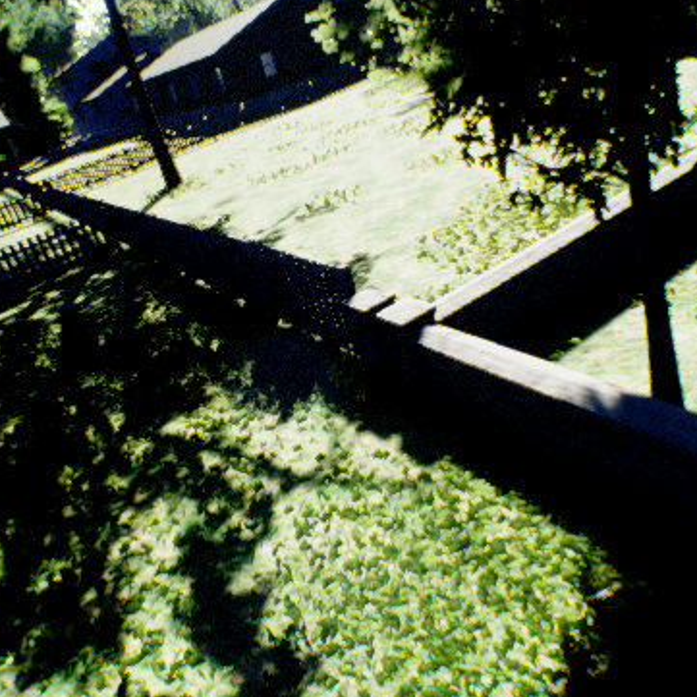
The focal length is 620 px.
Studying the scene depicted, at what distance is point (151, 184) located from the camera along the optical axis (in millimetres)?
25469

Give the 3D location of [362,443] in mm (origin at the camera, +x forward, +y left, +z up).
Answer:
(6369, -102, -915)

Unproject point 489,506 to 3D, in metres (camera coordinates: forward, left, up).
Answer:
(5.17, -1.07, -1.21)

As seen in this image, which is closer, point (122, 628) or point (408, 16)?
point (408, 16)

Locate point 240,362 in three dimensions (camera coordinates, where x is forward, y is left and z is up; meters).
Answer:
(8.57, 1.53, -0.17)

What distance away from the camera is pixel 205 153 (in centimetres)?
2946

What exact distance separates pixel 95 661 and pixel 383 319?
3871 millimetres

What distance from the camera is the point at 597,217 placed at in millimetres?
4408

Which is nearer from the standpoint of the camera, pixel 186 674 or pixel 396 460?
pixel 186 674

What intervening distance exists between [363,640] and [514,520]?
4.70 ft

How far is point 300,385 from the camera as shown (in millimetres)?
7560

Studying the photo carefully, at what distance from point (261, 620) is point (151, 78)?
51.0m

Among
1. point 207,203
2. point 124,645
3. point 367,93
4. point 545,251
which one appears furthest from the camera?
point 367,93

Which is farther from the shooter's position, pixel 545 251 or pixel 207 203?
pixel 207 203

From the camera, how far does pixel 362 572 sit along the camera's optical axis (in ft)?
16.3

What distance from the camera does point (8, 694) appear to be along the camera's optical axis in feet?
15.6

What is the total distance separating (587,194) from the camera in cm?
446

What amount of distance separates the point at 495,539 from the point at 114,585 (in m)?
3.18

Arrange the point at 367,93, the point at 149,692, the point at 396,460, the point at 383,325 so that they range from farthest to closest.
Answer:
the point at 367,93
the point at 383,325
the point at 396,460
the point at 149,692

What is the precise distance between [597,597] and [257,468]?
3.27 meters

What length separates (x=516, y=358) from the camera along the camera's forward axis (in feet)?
17.8

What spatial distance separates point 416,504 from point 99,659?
2756mm

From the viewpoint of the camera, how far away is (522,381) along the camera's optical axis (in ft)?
17.2
